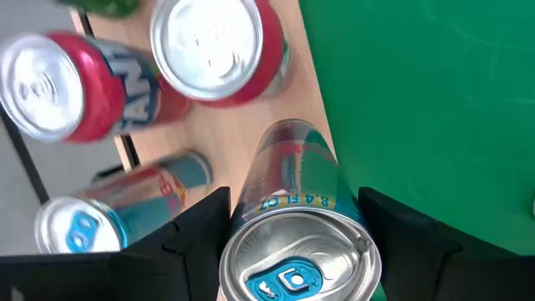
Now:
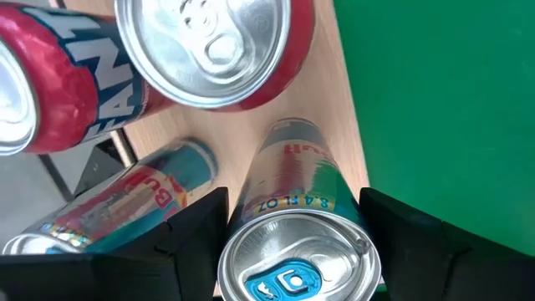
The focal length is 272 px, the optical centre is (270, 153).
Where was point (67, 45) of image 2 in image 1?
[109, 62]
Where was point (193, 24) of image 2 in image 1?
[200, 43]
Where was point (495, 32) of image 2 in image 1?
[439, 65]
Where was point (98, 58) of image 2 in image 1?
[127, 72]
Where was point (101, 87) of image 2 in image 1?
[128, 93]
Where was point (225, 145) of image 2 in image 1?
[220, 158]
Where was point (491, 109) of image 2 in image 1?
[444, 127]
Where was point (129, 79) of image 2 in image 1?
[147, 90]
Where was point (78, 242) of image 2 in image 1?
[101, 211]
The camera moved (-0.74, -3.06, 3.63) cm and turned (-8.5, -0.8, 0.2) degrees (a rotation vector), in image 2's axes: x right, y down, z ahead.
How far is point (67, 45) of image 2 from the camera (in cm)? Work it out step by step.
Match in image 1: (109, 62)
Lens distortion: small
Without the rotation = (109, 62) rotated by (8.5, 0.8, -0.2) degrees = (104, 16)
Shift in x = 104 - 67 = 37 px
Pixels from centre = 104 - 270 = -166 px
Depth = (focal length · move right - pixels from centre · move ahead) / shift = (272 · (-0.74) - (-166) · 3.63) / 37 = (-201.28 - (-602.58)) / 37 = 401.3 / 37 = 10.8 cm
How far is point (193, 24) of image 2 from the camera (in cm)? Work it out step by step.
Match in image 1: (200, 43)
Lens distortion: small
Without the rotation = (200, 43) rotated by (8.5, 0.8, -0.2) degrees = (198, -7)
Shift in y = -7 - 24 = -31 px
Pixels from centre = -7 - 153 = -160 px
Depth = (focal length · move down - pixels from centre · move ahead) / shift = (272 · (-3.06) - (-160) · 3.63) / (-31) = (-832.32 - (-580.8)) / (-31) = -251.52 / (-31) = 8.1 cm
